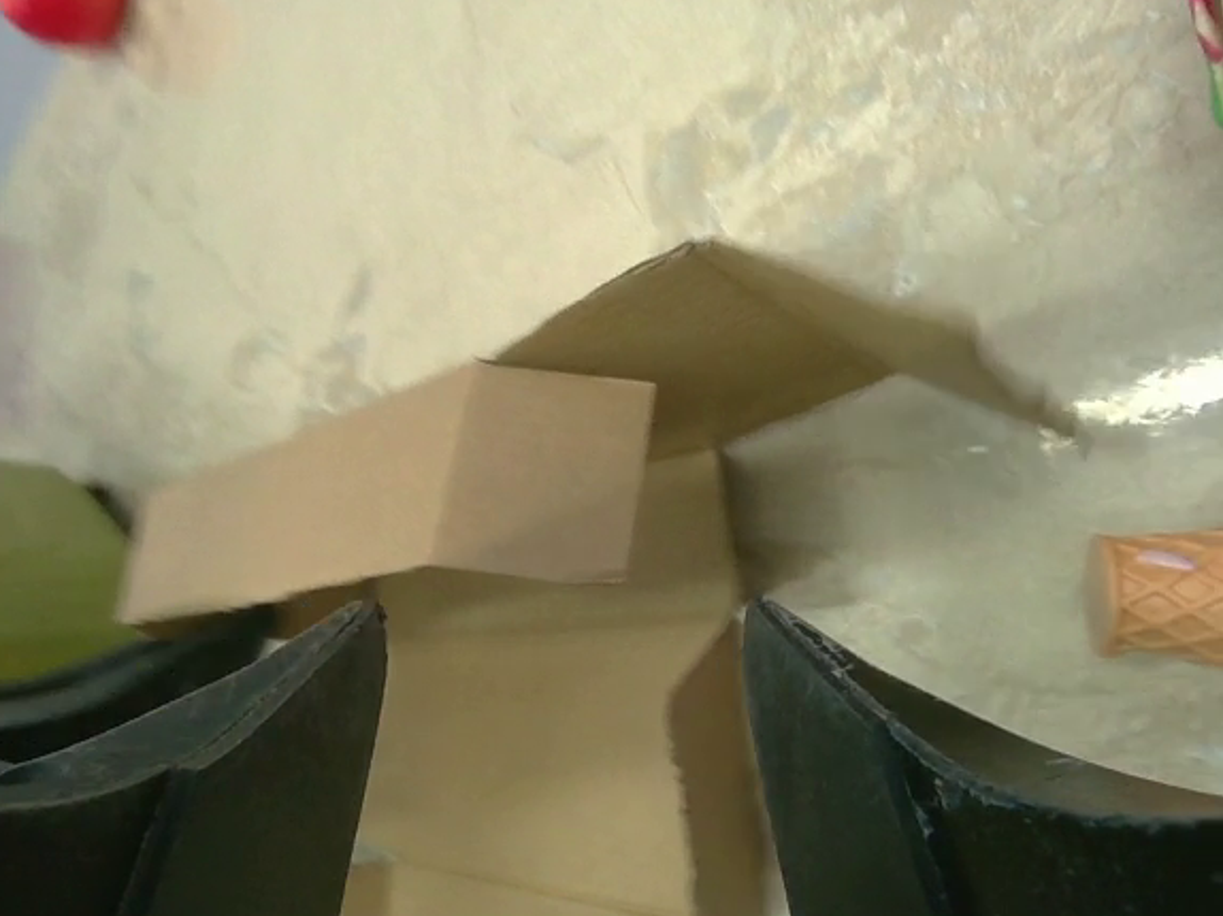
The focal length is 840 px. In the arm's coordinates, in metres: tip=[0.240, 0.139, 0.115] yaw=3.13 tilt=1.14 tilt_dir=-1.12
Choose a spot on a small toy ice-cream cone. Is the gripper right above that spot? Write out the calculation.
Small toy ice-cream cone: pixel (1158, 589)
Where the gripper would land: (826, 606)
Error right in the picture ≈ 0.079 m
Error up in the picture ≈ 0.006 m
Picture right, in the arm's axes = (cos(yaw), sin(yaw)) = (cos(3.13), sin(3.13)) = (-1.000, 0.012)
Picture up, in the arm's axes = (-sin(yaw), cos(yaw)) = (-0.012, -1.000)
Move = error right × picture right + error up × picture up = 0.079 × (-1.000, 0.012) + 0.006 × (-0.012, -1.000) = (-0.079, -0.005) m
New position = tip + move = (0.240, 0.139) + (-0.079, -0.005) = (0.161, 0.134) m
Distance to move = √((-0.079)² + (-0.005)²) = 0.079 m
Lined up (within 0.02 m)? 0.079 ≥ 0.02, so no
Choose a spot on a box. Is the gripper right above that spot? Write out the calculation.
Box: pixel (523, 503)
Where the gripper would land: (826, 606)
Error right in the picture ≈ -0.016 m
Error up in the picture ≈ 0.022 m
Picture right, in the arm's axes = (cos(yaw), sin(yaw)) = (cos(3.13), sin(3.13)) = (-1.000, 0.012)
Picture up, in the arm's axes = (-sin(yaw), cos(yaw)) = (-0.012, -1.000)
Move = error right × picture right + error up × picture up = -0.016 × (-1.000, 0.012) + 0.022 × (-0.012, -1.000) = (0.016, -0.022) m
New position = tip + move = (0.240, 0.139) + (0.016, -0.022) = (0.256, 0.117) m
Distance to move = √(0.016² + (-0.022)²) = 0.027 m
Lined up (within 0.02 m)? 0.027 ≥ 0.02, so no
